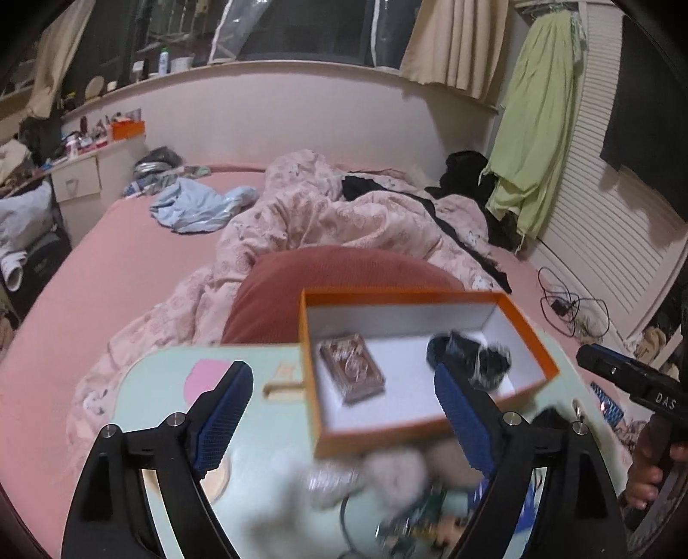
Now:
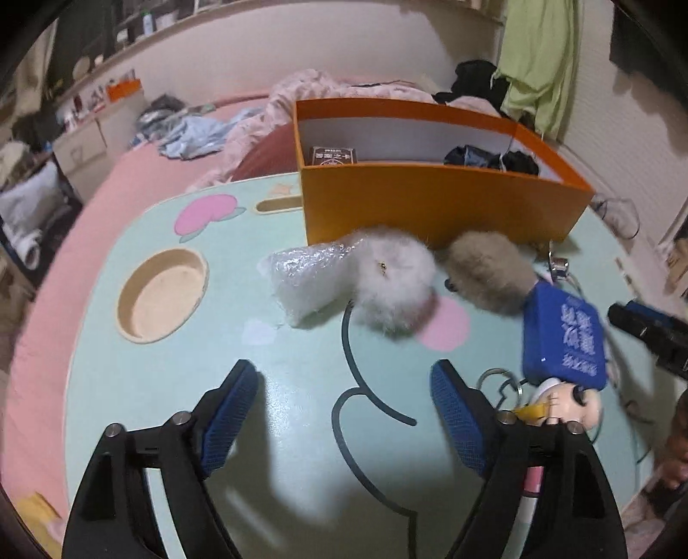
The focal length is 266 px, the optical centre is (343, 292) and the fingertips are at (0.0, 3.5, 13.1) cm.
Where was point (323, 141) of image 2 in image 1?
[330, 328]
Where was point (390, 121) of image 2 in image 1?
[389, 307]
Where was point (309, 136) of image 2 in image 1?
[317, 325]
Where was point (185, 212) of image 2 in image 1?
[192, 373]
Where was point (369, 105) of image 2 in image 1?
[371, 295]
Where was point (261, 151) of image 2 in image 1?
[260, 301]
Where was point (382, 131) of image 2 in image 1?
[382, 315]
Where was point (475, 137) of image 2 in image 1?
[460, 314]
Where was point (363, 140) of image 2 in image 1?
[366, 323]
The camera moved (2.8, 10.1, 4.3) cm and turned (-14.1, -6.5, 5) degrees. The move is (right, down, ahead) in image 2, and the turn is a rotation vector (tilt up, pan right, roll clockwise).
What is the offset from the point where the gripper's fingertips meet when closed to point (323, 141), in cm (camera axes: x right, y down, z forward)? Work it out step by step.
Same point in image 1: (330, 328)
Lens distortion: too large to triangulate
Estimated depth: about 20.3 cm
Right of the camera: about -1.8 cm
Down from the camera: about -13.1 cm
From the fingertips = (right, down, depth) - fingertips = (-1.8, -13.1, 20.3) - (0.0, 3.5, 13.1) = (-1.8, -16.6, 7.2) cm
Between the fingers? no
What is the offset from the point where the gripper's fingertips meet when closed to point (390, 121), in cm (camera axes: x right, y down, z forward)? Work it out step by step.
Same point in image 1: (389, 307)
Lens distortion: too large to triangulate
Estimated depth: about 19.7 cm
Right of the camera: about 4.2 cm
Down from the camera: about -15.2 cm
From the fingertips = (right, down, depth) - fingertips = (4.2, -15.2, 19.7) - (0.0, 3.5, 13.1) = (4.2, -18.7, 6.6) cm
Between the fingers? no
